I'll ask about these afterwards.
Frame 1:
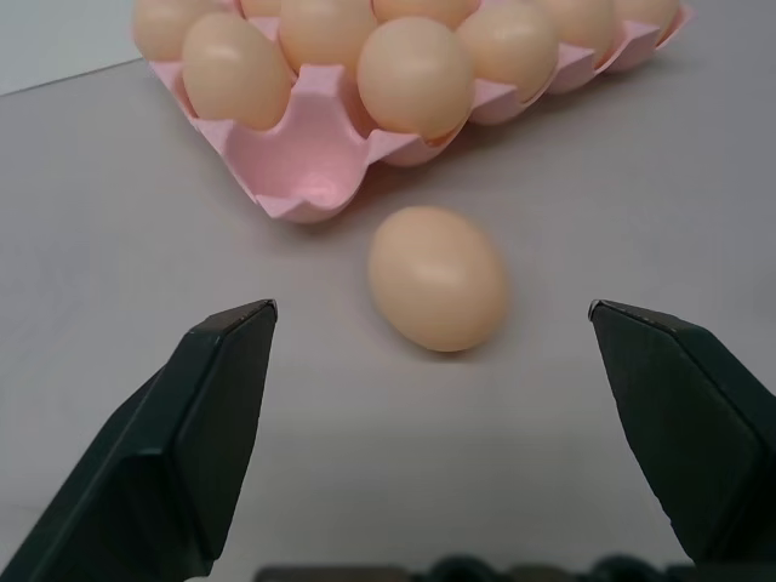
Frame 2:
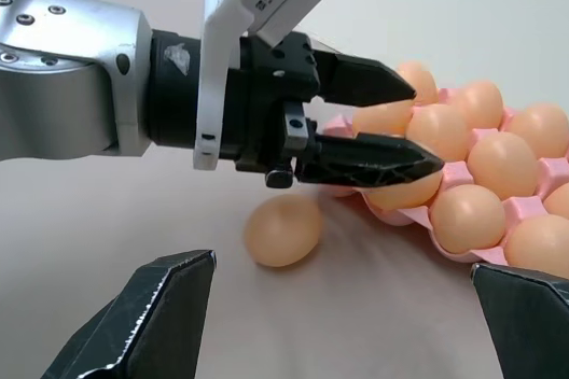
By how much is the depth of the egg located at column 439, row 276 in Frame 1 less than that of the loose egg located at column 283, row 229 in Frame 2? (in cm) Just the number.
10.9
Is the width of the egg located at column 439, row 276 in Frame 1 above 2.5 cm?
Yep
